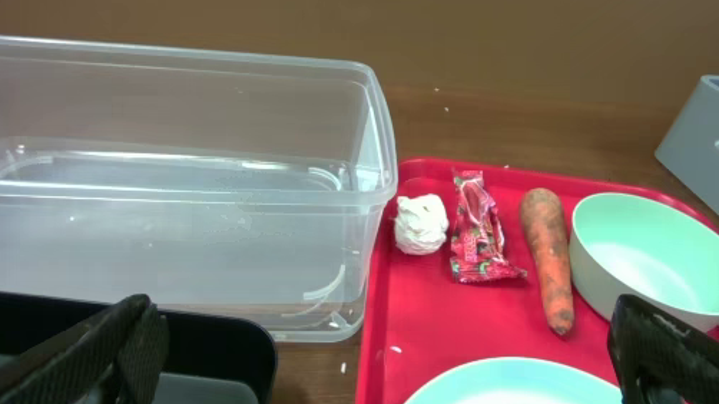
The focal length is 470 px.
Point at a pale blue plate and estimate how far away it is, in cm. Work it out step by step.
Location: (499, 383)
Endpoints: (427, 383), (609, 383)
Apparent span = 609 - 427 = 182 px
Real span ≈ 10.2 cm
Depth = focal length · real span / apparent span = 470 · 10.2 / 182 = 26.3 cm
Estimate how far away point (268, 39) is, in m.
0.57
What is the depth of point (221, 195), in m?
0.23
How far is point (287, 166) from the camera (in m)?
0.42
